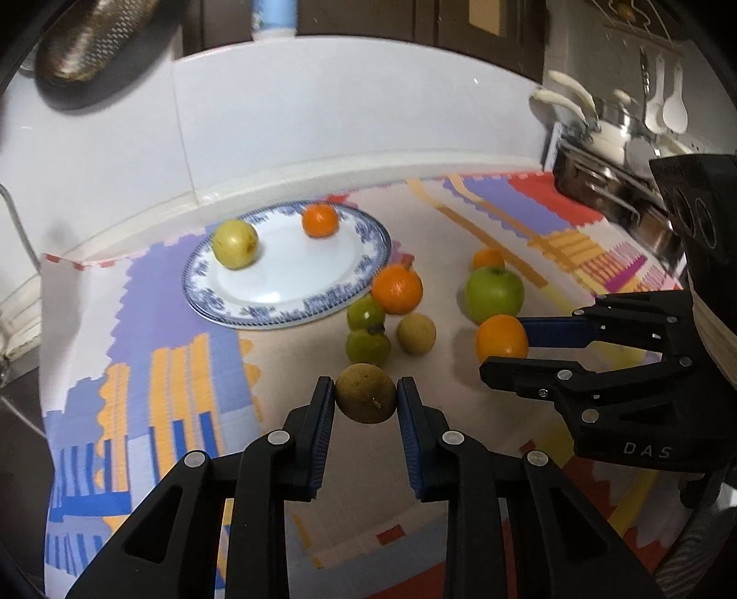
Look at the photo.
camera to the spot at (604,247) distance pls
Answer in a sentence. The spot at (604,247) lies at roughly 13.4 inches from the camera.
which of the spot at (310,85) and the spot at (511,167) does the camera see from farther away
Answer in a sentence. Seen from the camera, of the spot at (310,85) and the spot at (511,167) the further one is the spot at (511,167).
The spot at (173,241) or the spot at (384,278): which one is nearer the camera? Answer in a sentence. In the comparison between the spot at (173,241) and the spot at (384,278), the closer to the camera is the spot at (384,278).
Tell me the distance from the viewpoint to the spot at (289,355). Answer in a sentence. The spot at (289,355) appears at a camera distance of 7.8 inches.
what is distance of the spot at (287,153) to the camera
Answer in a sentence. The range from the camera to the spot at (287,153) is 12.8 inches.
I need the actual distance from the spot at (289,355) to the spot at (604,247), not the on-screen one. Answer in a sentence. A string stretched from the spot at (289,355) to the spot at (604,247) would measure 19.6 inches.
